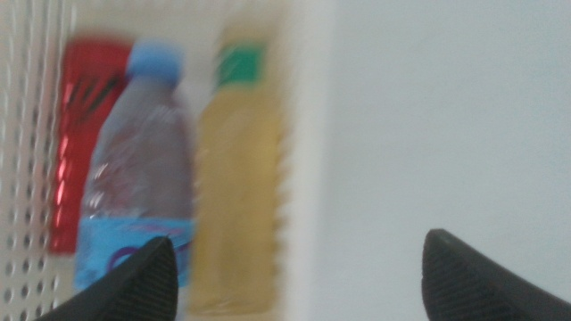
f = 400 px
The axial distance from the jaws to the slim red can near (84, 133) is 17 cm.
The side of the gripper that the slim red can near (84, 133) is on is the left.
